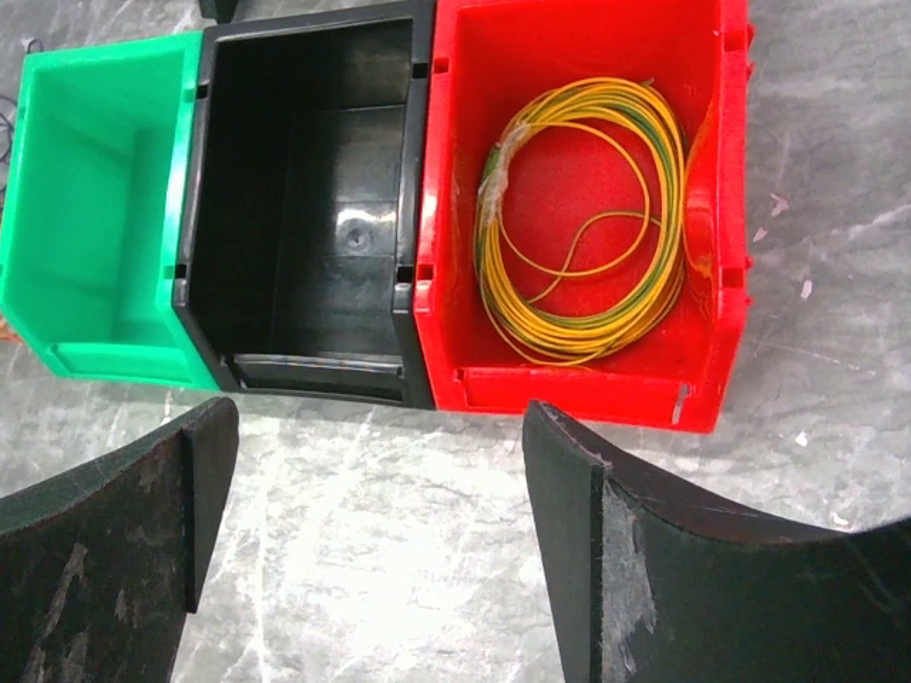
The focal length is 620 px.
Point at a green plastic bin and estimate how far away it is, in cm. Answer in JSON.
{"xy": [96, 188], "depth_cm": 38.1}
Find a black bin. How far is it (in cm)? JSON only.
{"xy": [296, 248], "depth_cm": 36.2}
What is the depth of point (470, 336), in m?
0.300
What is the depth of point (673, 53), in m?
0.269
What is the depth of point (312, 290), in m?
0.355
